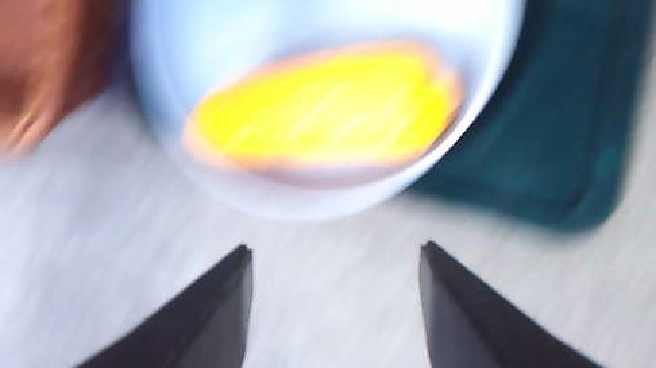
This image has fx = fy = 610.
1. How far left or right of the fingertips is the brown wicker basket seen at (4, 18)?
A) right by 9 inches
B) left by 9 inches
B) left by 9 inches
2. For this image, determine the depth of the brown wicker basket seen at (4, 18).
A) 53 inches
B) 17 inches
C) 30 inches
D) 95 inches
B) 17 inches
